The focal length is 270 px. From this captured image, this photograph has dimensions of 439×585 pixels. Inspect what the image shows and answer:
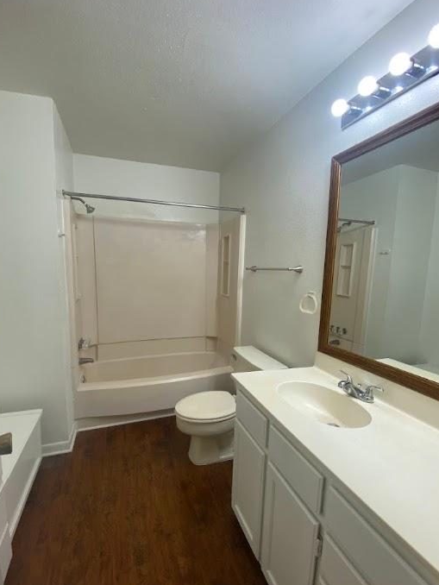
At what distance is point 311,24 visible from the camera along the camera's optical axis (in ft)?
4.07

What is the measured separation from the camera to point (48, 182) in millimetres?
1780

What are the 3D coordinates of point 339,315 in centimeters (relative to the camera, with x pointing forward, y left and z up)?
(144, -62, -13)

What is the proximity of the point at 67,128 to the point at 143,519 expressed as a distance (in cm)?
271

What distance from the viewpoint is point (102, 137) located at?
2.25 meters

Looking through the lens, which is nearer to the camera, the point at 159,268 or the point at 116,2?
the point at 116,2

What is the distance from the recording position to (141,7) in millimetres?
1169

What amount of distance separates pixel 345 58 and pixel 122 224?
217 centimetres

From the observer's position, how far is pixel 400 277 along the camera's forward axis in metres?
1.15

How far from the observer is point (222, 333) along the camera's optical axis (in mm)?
2970

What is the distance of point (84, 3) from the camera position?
115cm

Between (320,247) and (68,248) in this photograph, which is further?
(68,248)

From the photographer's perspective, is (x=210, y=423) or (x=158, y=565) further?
(x=210, y=423)

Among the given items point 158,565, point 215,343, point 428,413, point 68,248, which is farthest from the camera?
point 215,343

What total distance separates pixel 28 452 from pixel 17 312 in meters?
0.89

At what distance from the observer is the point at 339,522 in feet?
2.41

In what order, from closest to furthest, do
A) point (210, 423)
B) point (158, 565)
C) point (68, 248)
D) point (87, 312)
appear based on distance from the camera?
point (158, 565), point (210, 423), point (68, 248), point (87, 312)

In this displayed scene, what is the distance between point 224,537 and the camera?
1.36m

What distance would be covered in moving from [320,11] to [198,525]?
2.47m

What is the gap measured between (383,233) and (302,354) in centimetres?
83

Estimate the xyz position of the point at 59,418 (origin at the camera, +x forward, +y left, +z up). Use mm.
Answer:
(1923, 1187, -937)

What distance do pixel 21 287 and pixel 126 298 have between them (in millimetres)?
1149

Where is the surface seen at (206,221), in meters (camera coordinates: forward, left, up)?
(3.10, 0.15, 0.79)
